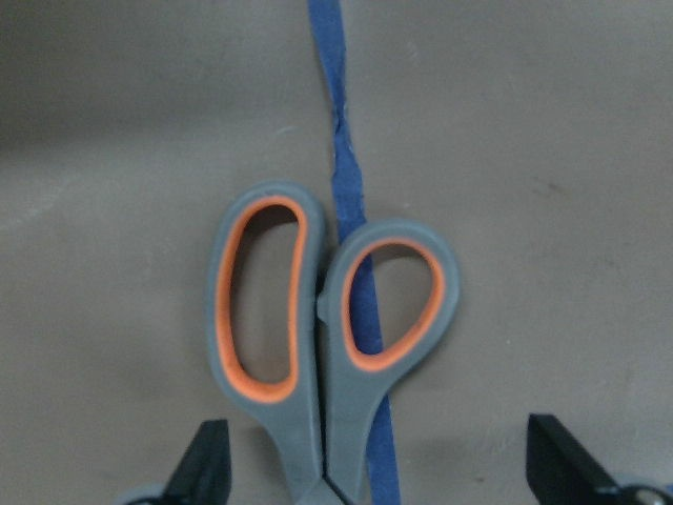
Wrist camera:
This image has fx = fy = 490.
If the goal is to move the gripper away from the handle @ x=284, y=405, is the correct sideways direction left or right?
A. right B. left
A
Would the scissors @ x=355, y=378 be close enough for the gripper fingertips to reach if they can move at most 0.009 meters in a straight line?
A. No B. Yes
A
